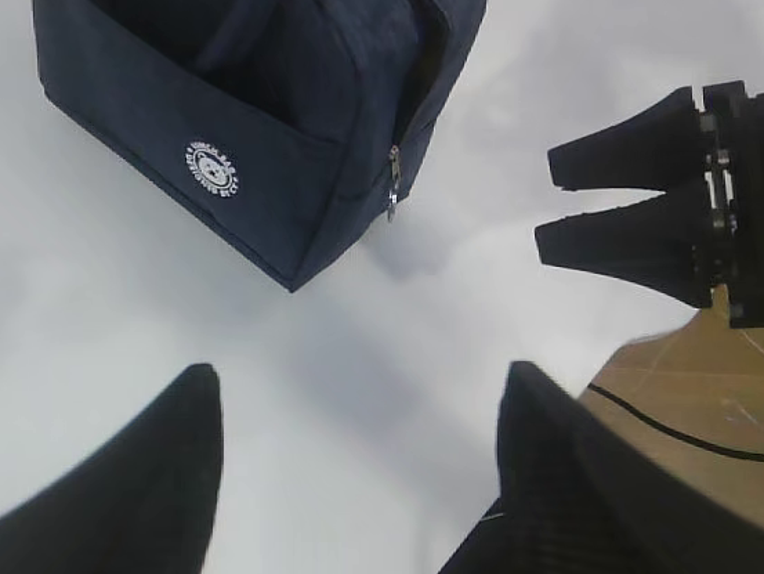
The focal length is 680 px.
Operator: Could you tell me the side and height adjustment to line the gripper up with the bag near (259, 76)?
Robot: To face the bag near (259, 76) head-on, the hand should translate 1.7 inches to the left and 1.1 inches up.
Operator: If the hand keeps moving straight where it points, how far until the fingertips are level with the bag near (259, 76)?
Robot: For the fingertips to be even with the bag near (259, 76), the arm must advance 8.2 inches.
